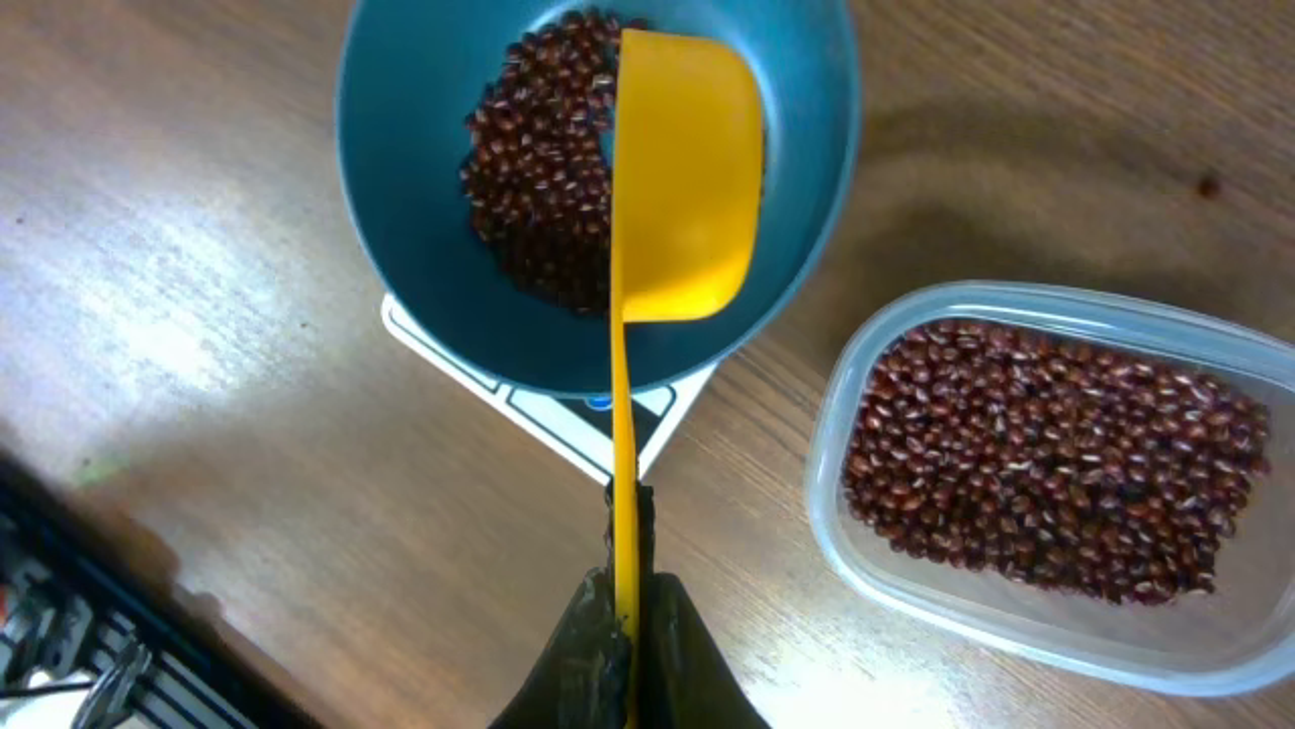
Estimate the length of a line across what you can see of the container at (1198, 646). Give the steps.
True size ≈ 12.1 cm
Edge pixels: (1031, 657), (1108, 297)
Size in pixels = sqrt((1108 - 1031)^2 + (657 - 297)^2) = 368 px
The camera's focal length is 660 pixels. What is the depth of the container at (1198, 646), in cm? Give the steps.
Distance = focal length * true size / size in pixels = 660 * 12.1 / 368 = 21.7 cm
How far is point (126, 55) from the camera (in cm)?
35.4
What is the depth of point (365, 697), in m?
0.387
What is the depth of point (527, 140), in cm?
25.9
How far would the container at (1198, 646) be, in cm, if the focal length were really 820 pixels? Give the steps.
Distance = focal length * true size / size in pixels = 820 * 12.1 / 368 = 27.0 cm
